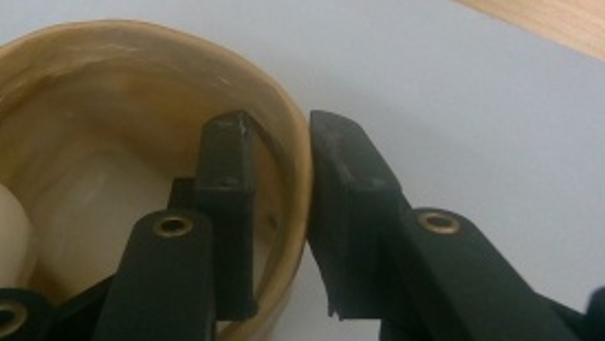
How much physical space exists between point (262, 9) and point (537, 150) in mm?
115

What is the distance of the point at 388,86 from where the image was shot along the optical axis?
183mm

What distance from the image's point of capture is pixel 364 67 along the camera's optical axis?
18.5 centimetres

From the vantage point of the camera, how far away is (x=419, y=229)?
0.245 feet

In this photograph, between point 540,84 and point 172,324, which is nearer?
point 172,324

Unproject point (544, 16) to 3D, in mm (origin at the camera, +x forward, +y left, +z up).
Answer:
(224, -106, 69)

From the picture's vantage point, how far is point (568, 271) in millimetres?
160

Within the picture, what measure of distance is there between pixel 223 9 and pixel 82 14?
0.060m

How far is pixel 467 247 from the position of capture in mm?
72

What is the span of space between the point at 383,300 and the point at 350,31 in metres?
0.134

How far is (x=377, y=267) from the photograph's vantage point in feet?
0.268

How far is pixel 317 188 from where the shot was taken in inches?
3.66

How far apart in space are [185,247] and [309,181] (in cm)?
3.3

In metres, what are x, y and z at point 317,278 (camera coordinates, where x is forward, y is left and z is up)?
(0.154, -0.004, -0.034)

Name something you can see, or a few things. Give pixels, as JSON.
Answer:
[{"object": "cup", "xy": [141, 80]}]

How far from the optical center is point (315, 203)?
0.093 metres

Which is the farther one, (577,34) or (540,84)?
(577,34)

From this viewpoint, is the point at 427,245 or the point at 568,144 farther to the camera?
the point at 568,144
